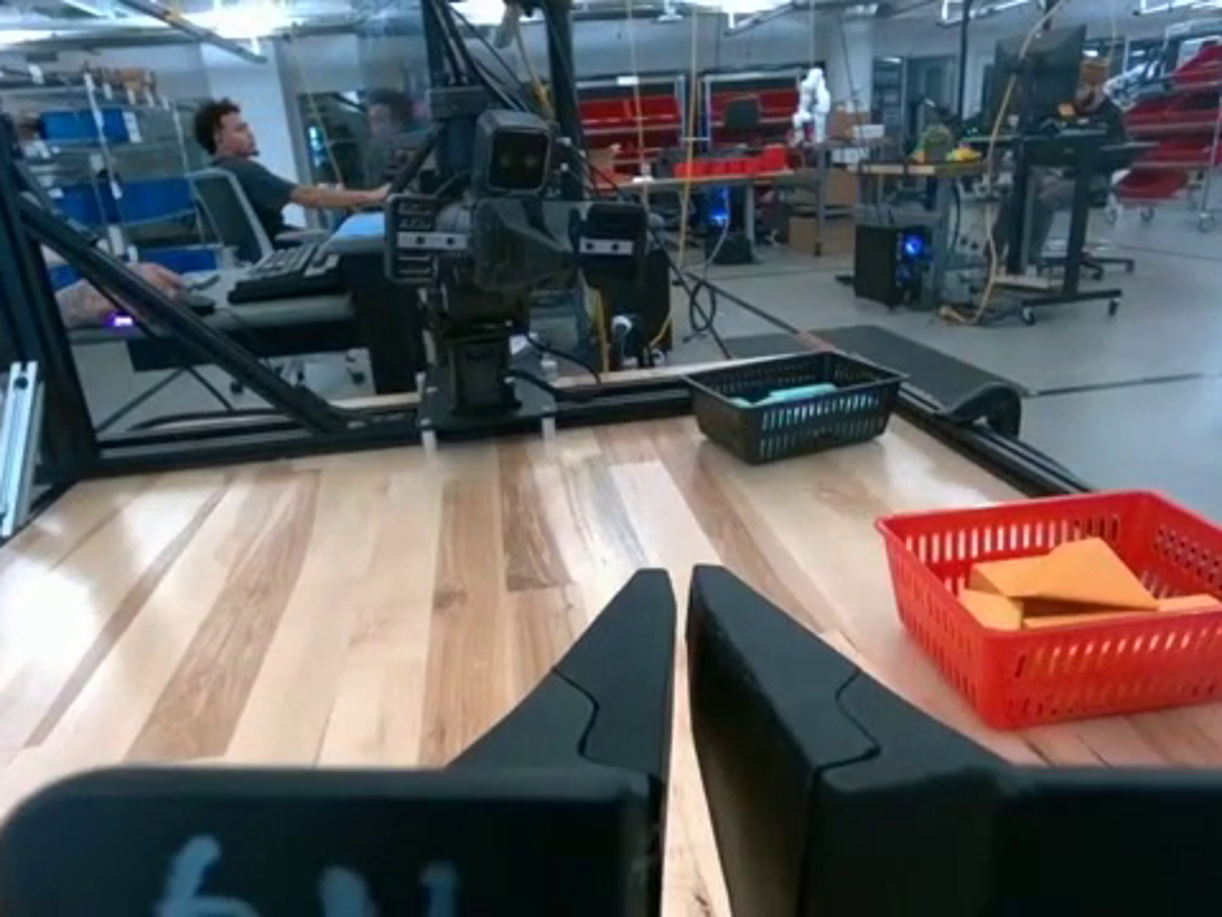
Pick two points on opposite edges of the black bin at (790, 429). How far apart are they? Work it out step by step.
Physical size ≈ 17.0 cm
Edge pixels: (698, 423), (898, 387)
Size in pixels = √((898 − 698)² + (423 − 387)²) = 203 px
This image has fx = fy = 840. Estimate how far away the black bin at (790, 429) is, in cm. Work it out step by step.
Distance = focal length × physical size / size in pixels = 840 × 17.0 / 203 = 70.3 cm
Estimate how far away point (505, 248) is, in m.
0.551
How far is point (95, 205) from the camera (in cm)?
344.3
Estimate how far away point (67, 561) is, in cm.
58.4
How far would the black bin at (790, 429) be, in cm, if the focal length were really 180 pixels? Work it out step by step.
Distance = focal length × physical size / size in pixels = 180 × 17.0 / 203 = 15.1 cm
